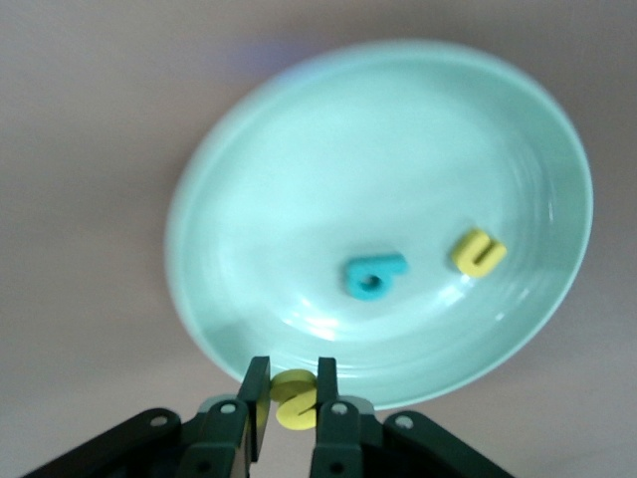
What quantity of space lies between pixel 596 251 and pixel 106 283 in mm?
273

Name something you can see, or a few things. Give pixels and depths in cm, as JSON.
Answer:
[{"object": "green plate", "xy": [300, 130], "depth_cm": 16.4}]

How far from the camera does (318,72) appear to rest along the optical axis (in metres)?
0.142

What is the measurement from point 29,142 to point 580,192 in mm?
242

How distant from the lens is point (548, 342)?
0.256 metres

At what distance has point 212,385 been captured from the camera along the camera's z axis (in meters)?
0.247

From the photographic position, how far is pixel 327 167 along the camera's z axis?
6.89 inches

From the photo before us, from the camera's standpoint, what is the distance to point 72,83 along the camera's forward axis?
152 millimetres

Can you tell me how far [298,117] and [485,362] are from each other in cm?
17.5

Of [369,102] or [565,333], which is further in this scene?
[565,333]

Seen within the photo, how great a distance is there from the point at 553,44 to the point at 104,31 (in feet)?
0.600

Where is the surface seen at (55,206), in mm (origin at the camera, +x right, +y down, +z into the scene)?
(-123, -16, 177)

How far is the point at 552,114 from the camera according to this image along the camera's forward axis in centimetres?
15.2

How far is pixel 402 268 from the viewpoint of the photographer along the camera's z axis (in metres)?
0.201

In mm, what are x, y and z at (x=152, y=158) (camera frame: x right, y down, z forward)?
(-75, -36, 170)

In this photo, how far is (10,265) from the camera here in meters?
0.190

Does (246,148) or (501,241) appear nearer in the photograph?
(246,148)
